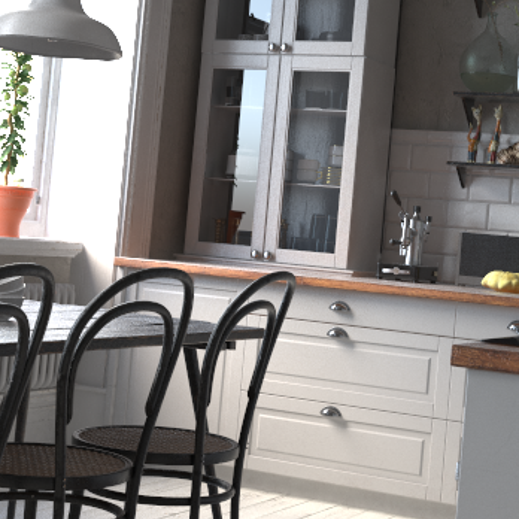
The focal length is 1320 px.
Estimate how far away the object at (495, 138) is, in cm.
561.1
